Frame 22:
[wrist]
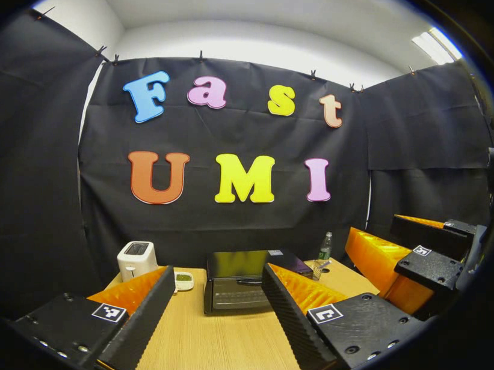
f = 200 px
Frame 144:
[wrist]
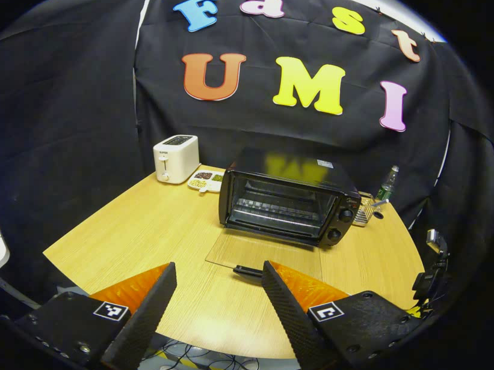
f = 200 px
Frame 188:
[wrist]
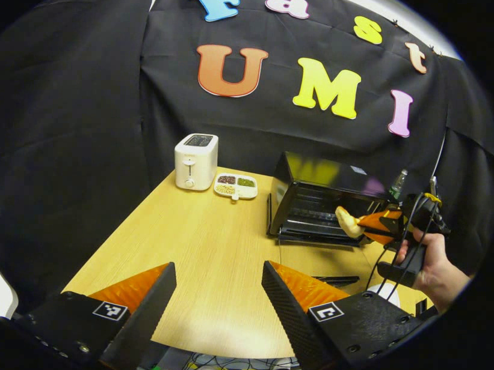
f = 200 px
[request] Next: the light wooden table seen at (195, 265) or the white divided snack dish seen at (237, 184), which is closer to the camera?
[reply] light wooden table
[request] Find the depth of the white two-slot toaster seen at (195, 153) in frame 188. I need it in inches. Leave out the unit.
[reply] 21
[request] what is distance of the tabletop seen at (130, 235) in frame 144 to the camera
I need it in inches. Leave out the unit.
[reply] 17
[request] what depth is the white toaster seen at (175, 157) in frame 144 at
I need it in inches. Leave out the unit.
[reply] 24
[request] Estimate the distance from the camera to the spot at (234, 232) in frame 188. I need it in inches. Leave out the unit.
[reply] 19
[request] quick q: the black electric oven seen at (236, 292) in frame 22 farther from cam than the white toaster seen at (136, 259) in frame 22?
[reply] no
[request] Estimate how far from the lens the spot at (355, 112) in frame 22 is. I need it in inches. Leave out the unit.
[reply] 41
